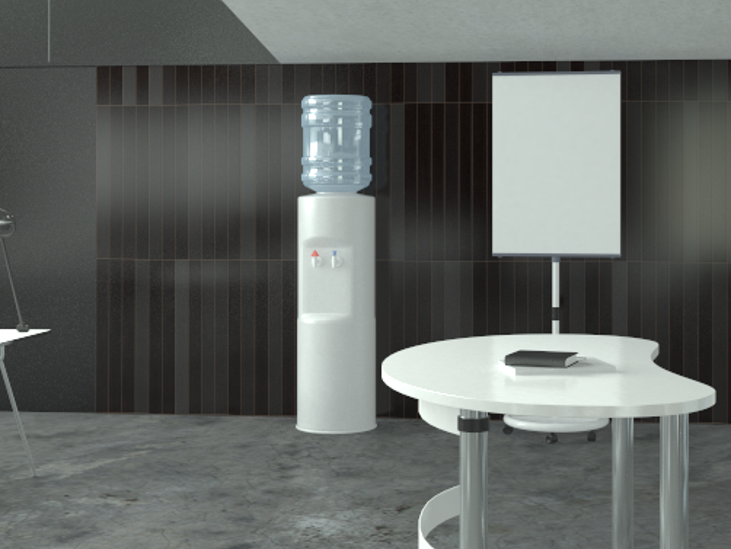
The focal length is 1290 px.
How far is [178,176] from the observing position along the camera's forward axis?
737cm

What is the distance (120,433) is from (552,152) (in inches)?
106

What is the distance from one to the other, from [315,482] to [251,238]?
6.56 feet

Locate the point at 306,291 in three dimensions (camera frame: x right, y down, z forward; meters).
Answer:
(-0.31, 0.09, 6.88)

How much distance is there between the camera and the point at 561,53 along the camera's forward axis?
681 cm

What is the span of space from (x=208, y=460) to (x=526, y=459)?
4.90ft

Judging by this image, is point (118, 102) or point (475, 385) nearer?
point (475, 385)

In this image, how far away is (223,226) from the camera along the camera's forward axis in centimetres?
734

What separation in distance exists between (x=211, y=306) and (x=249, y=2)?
198 cm

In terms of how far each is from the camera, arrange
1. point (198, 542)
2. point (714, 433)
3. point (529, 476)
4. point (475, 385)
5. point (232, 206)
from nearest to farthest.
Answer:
point (475, 385), point (198, 542), point (529, 476), point (714, 433), point (232, 206)

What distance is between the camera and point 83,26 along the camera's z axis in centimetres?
743

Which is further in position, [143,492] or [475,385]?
[143,492]

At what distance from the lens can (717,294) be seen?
6.90 metres

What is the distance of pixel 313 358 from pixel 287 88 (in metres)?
1.55

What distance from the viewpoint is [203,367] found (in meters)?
7.43

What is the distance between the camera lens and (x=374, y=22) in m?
6.36

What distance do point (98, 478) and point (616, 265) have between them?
2.93 meters

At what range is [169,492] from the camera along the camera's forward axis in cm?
557

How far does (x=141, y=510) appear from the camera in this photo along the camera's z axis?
5.28 metres

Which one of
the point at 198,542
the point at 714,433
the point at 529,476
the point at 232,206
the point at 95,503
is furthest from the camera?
the point at 232,206

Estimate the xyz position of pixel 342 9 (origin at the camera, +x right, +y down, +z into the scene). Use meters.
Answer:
(-0.11, -1.27, 6.16)

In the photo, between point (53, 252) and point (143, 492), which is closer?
point (143, 492)

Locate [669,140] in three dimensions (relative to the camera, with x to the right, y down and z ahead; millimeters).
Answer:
(1649, -725, 6894)
